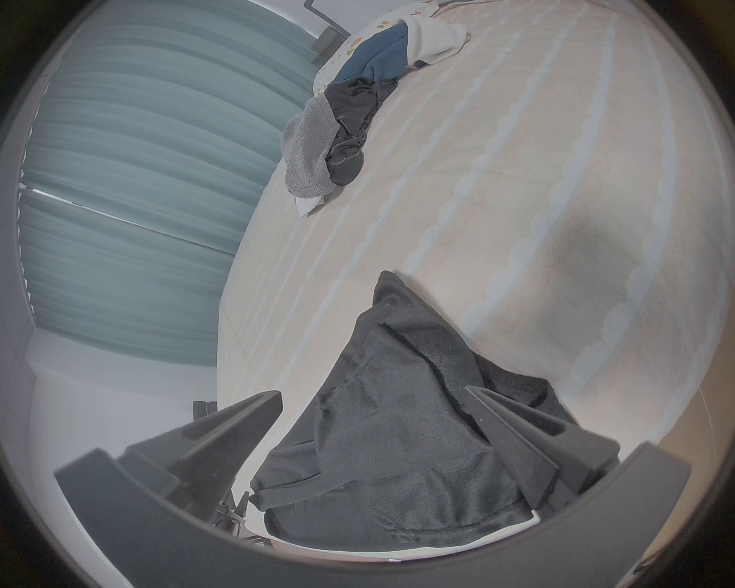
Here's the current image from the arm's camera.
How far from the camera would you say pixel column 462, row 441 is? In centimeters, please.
approximately 9.7 centimeters
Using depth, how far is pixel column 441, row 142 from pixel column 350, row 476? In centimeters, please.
approximately 35.6 centimeters
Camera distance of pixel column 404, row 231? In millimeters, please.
approximately 195 millimeters
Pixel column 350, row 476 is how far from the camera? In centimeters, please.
approximately 14.4 centimeters
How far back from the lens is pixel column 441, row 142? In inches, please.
approximately 7.1 inches
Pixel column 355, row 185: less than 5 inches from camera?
no
